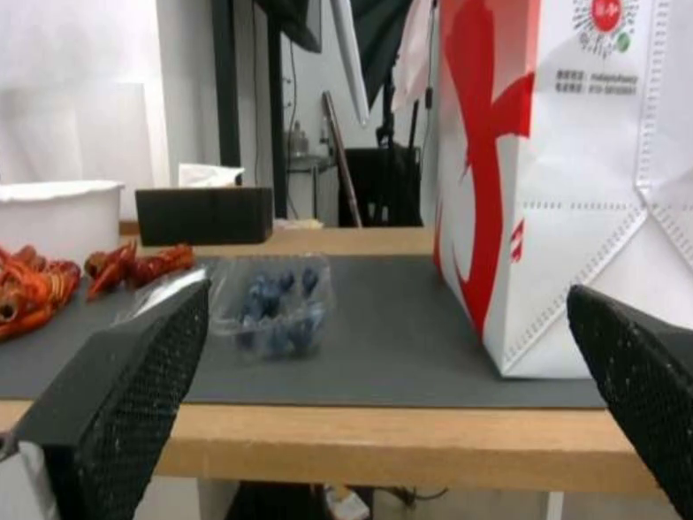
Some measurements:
Prompt: Estimate how far from the lens point <204, 228> is.
(1) 78 cm
(2) 37 cm
Response: (1)

Prompt: For this image, determine the depth of point <353, 187>.
(1) 296 cm
(2) 560 cm
Response: (1)

Prompt: Tell me the distance between the camera and point <521, 292>.
(1) 30 cm
(2) 47 cm
Response: (1)

Prompt: what depth is point <522, 349> at
(1) 57 cm
(2) 30 cm
(3) 16 cm
Response: (2)

